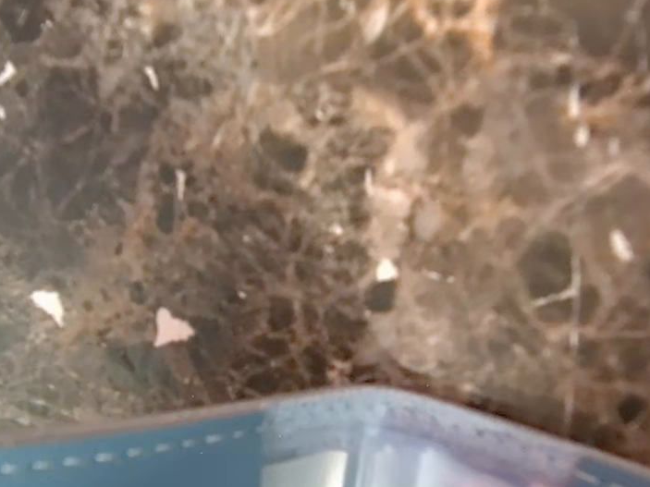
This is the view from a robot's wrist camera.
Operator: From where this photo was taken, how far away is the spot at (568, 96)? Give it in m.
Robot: 0.072 m
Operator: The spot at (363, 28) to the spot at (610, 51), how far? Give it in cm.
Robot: 2.9 cm
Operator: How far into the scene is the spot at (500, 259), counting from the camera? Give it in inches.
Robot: 3.0 in
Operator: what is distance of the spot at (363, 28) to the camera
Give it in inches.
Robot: 3.2 in
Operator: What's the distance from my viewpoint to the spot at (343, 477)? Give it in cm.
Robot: 8.2 cm
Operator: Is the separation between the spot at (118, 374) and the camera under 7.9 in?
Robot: Yes
